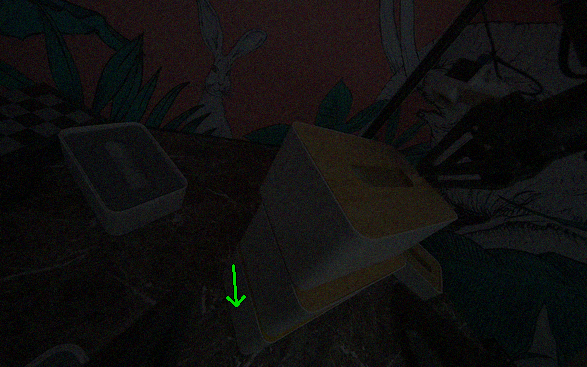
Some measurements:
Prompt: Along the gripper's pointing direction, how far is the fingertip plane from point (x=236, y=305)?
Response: 126 millimetres.

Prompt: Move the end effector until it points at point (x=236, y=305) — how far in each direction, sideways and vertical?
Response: 75 millimetres left and 200 millimetres down, then it's aligned.

